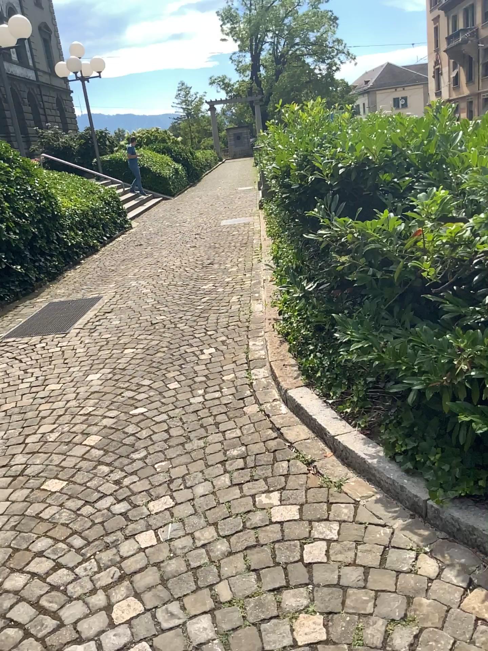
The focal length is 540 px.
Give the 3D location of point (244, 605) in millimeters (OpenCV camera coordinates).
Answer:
(4, 919, 1734)

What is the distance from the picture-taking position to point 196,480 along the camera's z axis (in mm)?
2471

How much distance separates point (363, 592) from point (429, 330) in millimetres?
960

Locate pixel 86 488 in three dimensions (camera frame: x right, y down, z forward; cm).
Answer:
(-73, 79, 251)

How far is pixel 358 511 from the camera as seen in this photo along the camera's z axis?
2.09 meters

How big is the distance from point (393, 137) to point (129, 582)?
2192 millimetres

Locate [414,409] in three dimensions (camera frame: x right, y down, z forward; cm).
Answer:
(71, 38, 224)

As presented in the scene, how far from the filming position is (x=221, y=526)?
2.15 meters

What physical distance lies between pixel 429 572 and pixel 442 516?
0.29 m

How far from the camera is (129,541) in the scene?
2.13 meters

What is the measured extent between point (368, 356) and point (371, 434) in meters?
0.39

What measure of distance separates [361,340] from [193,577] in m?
1.16

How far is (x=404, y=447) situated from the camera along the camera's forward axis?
224 cm

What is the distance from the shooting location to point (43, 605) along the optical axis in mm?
1866

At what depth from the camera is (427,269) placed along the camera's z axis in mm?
2164

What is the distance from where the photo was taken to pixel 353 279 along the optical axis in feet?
8.85

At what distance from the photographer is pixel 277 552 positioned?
6.41 ft
